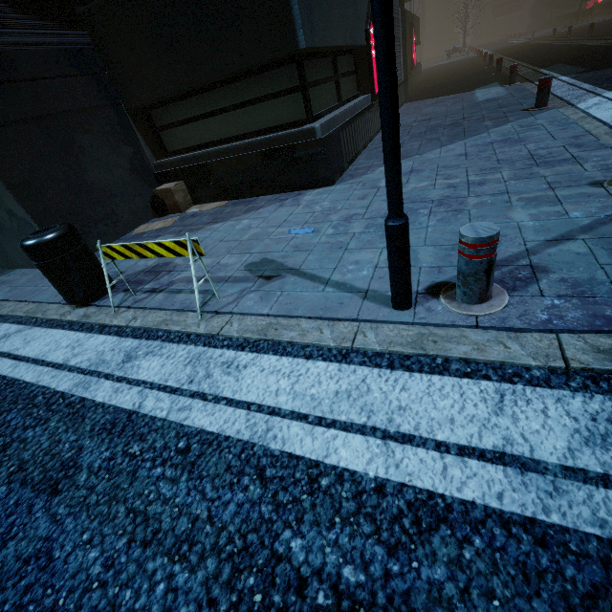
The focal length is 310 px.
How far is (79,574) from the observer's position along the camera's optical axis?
1.48 m

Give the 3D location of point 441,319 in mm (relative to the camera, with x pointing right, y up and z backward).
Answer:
(976, -100, -2207)

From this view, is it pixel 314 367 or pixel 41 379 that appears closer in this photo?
pixel 314 367

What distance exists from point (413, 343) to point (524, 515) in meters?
1.06

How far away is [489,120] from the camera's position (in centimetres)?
687

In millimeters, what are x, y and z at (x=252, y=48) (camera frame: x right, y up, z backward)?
(-822, 3991, -4738)

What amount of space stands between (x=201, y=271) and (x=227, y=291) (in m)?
0.81

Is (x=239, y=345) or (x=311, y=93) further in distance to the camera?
(x=311, y=93)

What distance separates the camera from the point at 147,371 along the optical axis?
2.61 metres

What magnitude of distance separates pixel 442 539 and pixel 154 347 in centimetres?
266

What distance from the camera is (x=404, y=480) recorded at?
4.83 feet

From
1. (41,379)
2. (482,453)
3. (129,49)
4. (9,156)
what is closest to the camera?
(482,453)

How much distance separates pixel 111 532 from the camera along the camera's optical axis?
1.60 meters

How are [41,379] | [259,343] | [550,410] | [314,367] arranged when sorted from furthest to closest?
[41,379] > [259,343] > [314,367] > [550,410]

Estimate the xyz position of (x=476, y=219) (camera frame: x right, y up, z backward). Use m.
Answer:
(1.83, 0.93, -3.29)

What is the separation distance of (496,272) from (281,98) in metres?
4.98

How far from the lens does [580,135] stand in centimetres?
464

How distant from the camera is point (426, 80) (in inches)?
784

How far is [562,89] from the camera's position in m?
7.90

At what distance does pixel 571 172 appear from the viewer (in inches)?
144

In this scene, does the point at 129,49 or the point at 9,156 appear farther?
the point at 129,49

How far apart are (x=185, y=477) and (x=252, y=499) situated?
453 millimetres

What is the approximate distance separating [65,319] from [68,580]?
3.17 meters
